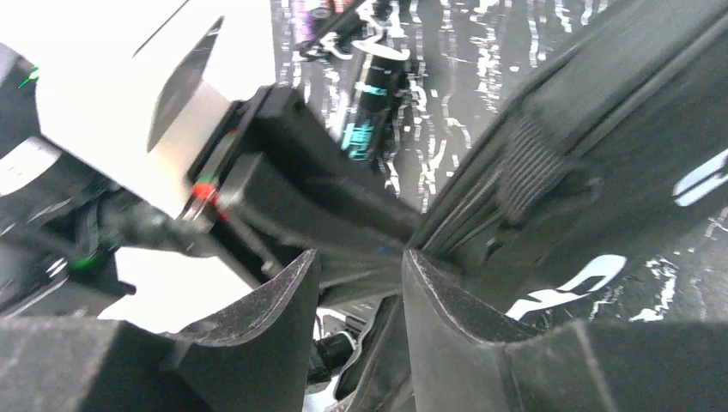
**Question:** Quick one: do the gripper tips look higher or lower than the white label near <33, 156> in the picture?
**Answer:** lower

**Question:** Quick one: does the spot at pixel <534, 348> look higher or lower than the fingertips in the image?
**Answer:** lower

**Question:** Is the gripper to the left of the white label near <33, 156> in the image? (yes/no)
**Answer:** no

